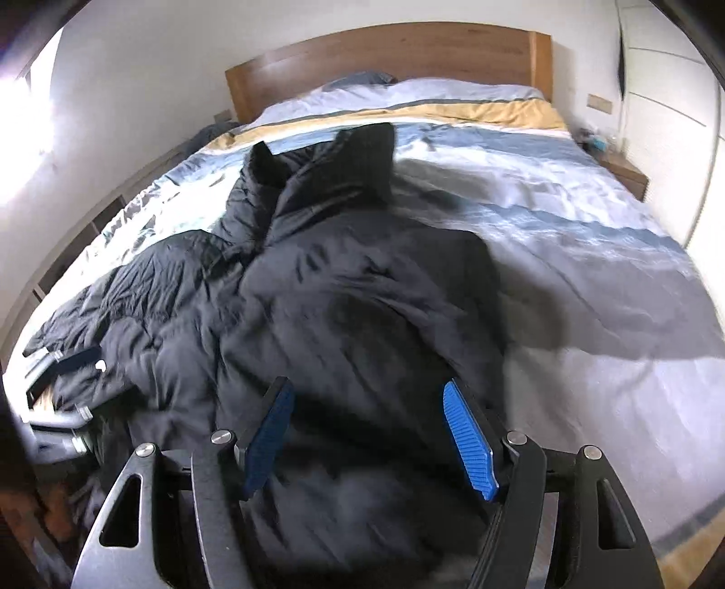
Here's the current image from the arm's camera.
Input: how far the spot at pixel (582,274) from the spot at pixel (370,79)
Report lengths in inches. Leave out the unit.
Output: 53.8
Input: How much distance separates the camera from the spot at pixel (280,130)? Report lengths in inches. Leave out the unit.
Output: 40.3
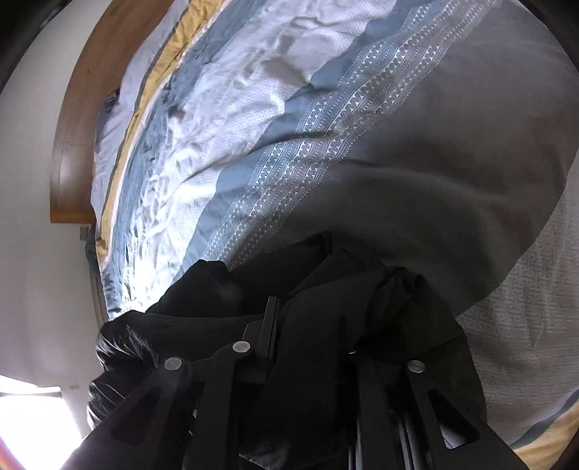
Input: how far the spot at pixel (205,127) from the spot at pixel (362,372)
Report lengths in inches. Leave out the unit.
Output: 13.9
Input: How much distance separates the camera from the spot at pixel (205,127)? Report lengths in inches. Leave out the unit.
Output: 11.3
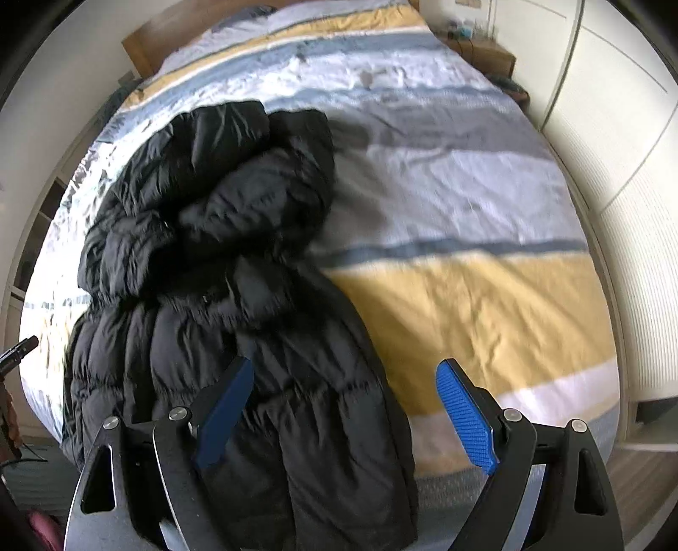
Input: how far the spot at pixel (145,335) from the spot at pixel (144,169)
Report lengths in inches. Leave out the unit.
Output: 9.3
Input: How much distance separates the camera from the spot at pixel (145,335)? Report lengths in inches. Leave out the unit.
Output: 10.1
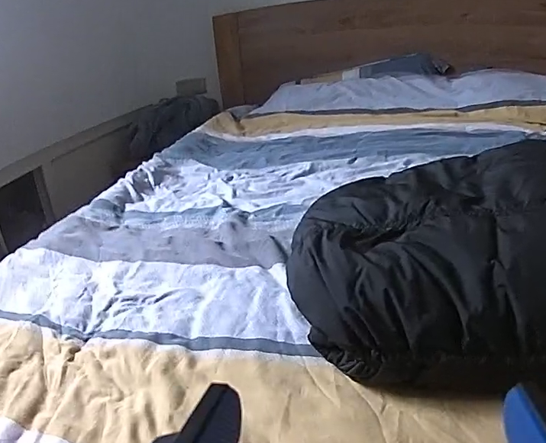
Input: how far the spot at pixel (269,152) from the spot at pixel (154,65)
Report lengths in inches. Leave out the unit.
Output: 48.9
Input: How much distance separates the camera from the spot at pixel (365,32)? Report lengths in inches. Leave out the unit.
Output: 74.0
